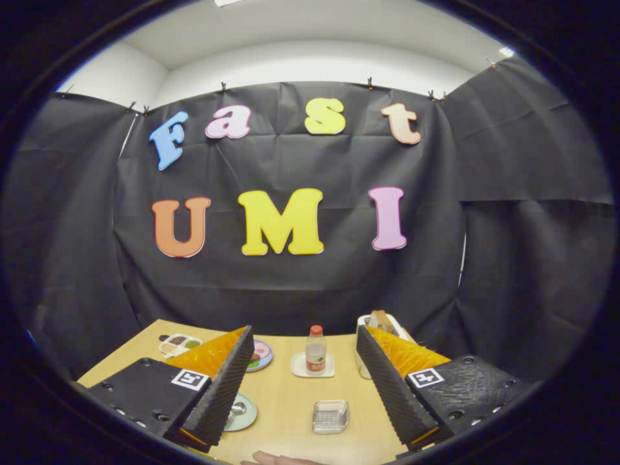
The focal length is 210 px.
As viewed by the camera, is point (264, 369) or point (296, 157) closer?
point (264, 369)

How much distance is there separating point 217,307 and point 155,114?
1.37 m

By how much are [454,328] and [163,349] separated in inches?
50.06

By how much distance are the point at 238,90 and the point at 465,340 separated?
1.88 m

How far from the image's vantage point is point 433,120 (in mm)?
854

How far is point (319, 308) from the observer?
86.0cm

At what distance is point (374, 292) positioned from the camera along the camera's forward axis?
2.842 feet

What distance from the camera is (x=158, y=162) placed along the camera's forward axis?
0.82 metres

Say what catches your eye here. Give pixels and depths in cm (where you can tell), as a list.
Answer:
- red cap (316, 330): 47.1 cm
- wooden table (288, 388): 42.5 cm
- wire cutlery holder (330, 416)
- small food tray (179, 343): 56.3 cm
- small pale green plate (249, 414)
- white container (363, 355)

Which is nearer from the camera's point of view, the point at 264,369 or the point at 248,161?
the point at 264,369

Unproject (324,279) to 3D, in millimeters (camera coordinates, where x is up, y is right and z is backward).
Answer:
(-226, 62, -860)

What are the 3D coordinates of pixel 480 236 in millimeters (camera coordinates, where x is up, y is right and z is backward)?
(-12, 765, -695)

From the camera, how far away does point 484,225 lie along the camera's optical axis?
0.67 meters

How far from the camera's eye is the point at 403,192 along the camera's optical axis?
0.86m

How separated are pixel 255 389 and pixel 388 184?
40.41 inches

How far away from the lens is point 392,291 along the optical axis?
0.86 m

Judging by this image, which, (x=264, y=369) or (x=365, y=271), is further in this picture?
(x=365, y=271)

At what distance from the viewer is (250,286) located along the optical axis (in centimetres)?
85.4
